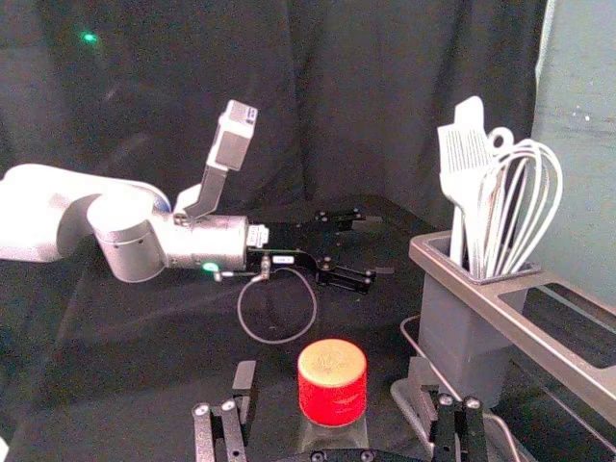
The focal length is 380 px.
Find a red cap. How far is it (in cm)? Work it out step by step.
Pixel: (332, 365)
Edge pixels: (332, 339), (332, 425)
Size in pixels = 425 − 339 = 86 px
Actual size ≈ 3.5 cm
Distance = focal length × actual size ÷ size in pixels = 380 × 3.5 ÷ 86 = 15.5 cm
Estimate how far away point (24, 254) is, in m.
0.363
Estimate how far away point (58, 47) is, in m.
0.629
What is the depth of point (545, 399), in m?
0.344
